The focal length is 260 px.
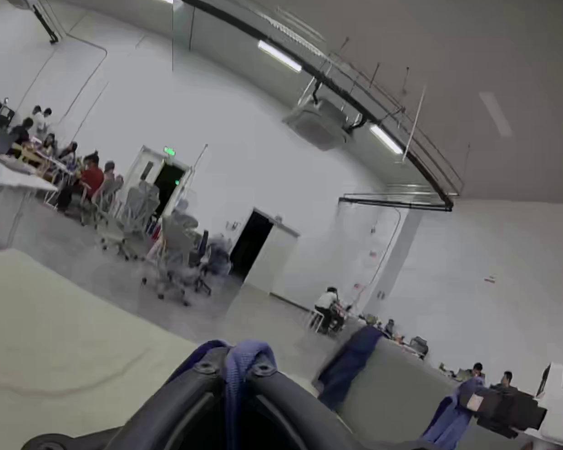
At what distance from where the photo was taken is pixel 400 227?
8045 millimetres

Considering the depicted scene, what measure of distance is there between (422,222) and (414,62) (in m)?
5.775

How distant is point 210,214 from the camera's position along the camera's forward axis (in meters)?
7.051

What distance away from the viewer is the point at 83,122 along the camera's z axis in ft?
17.944

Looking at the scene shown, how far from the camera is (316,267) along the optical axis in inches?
331.18

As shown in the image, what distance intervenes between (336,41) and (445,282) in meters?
6.589

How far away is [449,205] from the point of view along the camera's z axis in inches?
188.68

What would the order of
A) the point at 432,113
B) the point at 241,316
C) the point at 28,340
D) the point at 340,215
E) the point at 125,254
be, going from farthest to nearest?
the point at 340,215 > the point at 432,113 > the point at 241,316 > the point at 125,254 > the point at 28,340

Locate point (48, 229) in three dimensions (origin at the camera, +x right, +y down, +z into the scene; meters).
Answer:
(-3.087, 0.020, 2.509)

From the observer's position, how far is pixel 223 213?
7186 mm

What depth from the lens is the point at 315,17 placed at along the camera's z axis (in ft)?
12.661

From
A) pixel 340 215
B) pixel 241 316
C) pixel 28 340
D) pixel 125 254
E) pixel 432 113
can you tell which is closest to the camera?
pixel 28 340

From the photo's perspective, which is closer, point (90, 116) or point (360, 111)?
point (360, 111)

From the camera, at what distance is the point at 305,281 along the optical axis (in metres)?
8.311

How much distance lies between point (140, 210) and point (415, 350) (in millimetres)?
7005

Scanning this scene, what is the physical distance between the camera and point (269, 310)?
5.730 meters

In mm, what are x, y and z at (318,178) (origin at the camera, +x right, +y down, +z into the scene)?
(1195, -1481, 8219)

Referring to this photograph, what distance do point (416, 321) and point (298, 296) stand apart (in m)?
3.793

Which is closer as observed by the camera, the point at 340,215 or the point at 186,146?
the point at 186,146

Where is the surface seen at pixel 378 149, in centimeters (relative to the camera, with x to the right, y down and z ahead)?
(293.3, -225.8, 730.0)

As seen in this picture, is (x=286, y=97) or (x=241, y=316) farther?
(x=286, y=97)

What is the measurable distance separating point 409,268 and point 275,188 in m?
4.999

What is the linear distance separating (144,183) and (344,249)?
22.710ft
